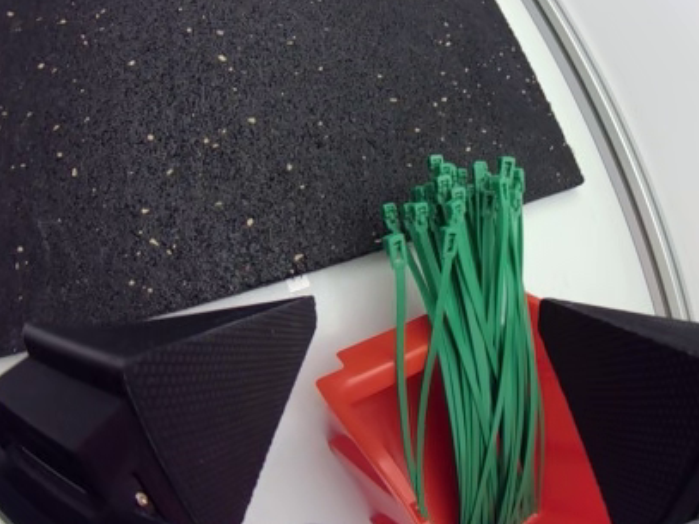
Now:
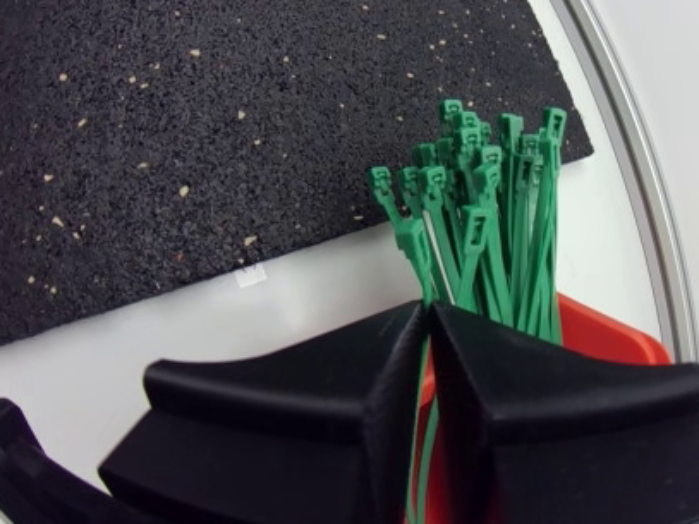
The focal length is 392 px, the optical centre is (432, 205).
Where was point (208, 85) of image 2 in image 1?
[264, 145]
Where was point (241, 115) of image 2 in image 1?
[289, 167]
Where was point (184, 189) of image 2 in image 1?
[250, 221]
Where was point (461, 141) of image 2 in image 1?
[437, 185]
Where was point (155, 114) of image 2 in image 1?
[225, 166]
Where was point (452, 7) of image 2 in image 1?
[453, 67]
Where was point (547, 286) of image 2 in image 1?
[510, 284]
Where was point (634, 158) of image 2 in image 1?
[628, 184]
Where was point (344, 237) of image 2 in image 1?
[368, 255]
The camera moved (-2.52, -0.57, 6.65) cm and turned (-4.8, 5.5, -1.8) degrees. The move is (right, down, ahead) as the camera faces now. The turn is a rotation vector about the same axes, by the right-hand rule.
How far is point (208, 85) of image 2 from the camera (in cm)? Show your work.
In image 1: (264, 145)
Lens distortion: too large to triangulate
Estimated depth ≈ 16.2 cm
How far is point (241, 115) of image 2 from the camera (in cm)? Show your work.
In image 1: (289, 167)
Lens distortion: too large to triangulate
Estimated depth ≈ 17.0 cm
